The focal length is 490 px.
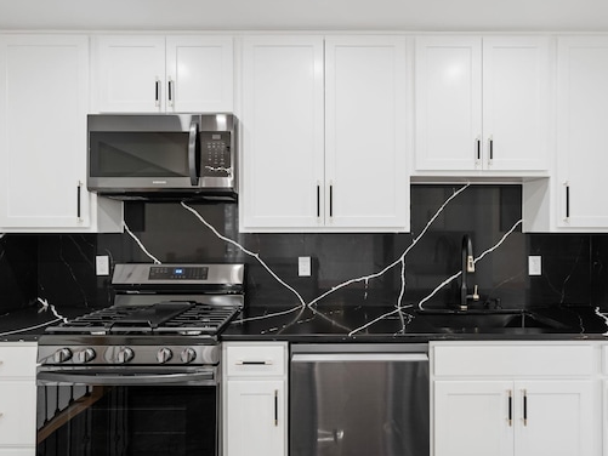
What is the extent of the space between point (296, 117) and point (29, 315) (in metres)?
1.77

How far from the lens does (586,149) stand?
2.49 meters

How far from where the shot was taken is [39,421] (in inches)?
84.3

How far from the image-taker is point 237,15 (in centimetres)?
239

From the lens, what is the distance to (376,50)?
252 centimetres

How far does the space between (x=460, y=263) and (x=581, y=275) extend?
2.39 ft

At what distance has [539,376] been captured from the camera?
2.16 metres

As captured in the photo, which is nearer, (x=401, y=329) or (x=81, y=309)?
(x=401, y=329)

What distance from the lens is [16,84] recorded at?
8.39ft

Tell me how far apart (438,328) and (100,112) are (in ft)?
6.63

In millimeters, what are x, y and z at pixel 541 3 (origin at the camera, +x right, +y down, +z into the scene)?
(1093, -1033, 2219)

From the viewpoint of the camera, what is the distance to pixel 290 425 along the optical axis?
7.06ft

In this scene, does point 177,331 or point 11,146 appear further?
point 11,146

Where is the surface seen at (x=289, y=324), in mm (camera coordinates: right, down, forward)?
(-71, 476, 2403)

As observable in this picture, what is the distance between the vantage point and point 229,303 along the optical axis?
2.81 meters

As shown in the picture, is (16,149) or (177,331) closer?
(177,331)

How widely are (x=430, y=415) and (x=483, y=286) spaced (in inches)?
39.2

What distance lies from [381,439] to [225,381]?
29.0 inches

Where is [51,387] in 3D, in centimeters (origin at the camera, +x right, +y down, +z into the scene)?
(-109, 69, 213)

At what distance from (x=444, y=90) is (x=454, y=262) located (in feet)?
3.28

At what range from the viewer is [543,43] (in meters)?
2.49
